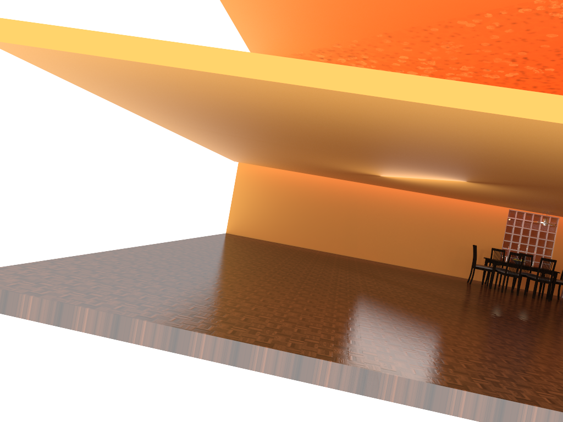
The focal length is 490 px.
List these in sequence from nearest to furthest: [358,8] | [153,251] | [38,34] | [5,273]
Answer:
1. [38,34]
2. [5,273]
3. [153,251]
4. [358,8]

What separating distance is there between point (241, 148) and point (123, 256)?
301 cm

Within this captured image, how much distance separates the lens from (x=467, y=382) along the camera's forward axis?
3.20 metres

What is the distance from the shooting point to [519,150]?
4.00 m

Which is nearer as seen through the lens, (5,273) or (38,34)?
(38,34)

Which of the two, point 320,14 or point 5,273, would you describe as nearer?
point 5,273

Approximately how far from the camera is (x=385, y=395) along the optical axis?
3.07 metres

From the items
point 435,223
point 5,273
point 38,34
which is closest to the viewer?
point 38,34

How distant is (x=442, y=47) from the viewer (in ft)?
28.6

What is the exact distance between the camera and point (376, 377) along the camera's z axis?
10.1ft

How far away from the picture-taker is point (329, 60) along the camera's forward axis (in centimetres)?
1059

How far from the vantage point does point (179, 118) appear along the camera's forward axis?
5714mm

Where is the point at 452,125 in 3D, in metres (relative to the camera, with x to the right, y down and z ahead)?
(1.23, -0.62, 3.51)

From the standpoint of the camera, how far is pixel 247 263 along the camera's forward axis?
7.07 metres

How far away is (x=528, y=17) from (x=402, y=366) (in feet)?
19.6

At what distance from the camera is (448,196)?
10481mm

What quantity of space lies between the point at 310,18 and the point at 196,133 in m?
3.18

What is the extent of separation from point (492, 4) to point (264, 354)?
6.09m

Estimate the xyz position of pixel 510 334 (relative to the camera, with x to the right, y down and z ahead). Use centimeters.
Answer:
(243, 131, 518)

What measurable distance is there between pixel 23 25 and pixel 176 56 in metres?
1.15

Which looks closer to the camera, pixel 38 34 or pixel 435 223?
pixel 38 34

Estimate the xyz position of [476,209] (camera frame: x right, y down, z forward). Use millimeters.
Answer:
(4433, -31, 11058)

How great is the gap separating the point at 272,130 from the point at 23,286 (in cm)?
289
